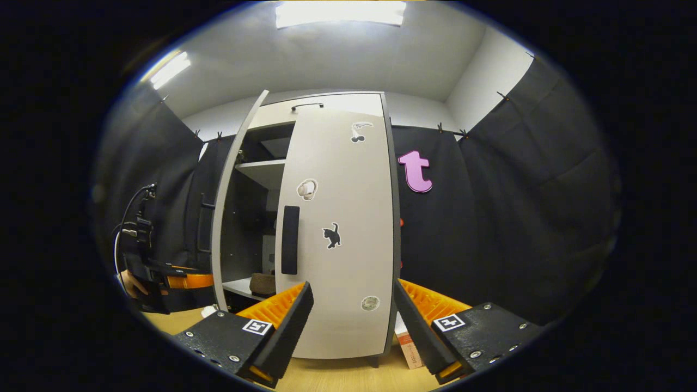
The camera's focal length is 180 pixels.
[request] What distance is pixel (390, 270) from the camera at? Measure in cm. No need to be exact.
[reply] ~35cm
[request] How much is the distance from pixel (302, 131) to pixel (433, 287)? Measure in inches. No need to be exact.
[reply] ~38in
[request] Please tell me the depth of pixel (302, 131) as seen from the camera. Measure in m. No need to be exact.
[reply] ~0.48m
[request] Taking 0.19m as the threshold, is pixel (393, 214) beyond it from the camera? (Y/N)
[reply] Y
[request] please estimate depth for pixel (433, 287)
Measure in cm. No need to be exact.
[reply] ~70cm
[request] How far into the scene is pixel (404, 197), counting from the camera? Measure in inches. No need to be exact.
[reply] ~34in
